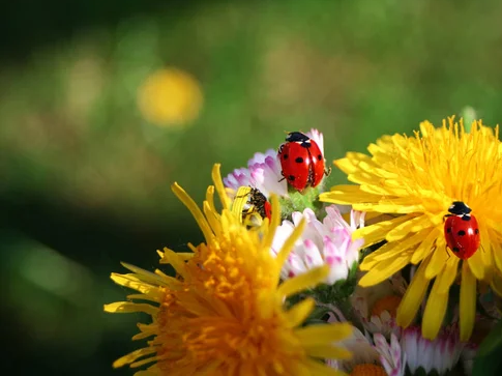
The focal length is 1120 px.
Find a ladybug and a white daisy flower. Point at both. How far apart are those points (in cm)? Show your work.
Ladybug: pixel (301, 161), depth ≈ 13.2 cm
White daisy flower: pixel (265, 172), depth ≈ 13.7 cm
Difference across the image ≈ 0.5 cm
Depth difference = 13.7 - 13.2 = 0.5 cm
Total distance = √(difference across the image² + depth difference²) = √(0.5² + 0.5²) = 0.7 cm
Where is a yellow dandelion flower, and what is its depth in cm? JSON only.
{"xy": [427, 198], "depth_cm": 12.6}
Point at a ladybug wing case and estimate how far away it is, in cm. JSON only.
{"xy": [295, 165], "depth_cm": 13.2}
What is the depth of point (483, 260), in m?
0.12
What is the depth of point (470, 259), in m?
0.12
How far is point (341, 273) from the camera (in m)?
0.12
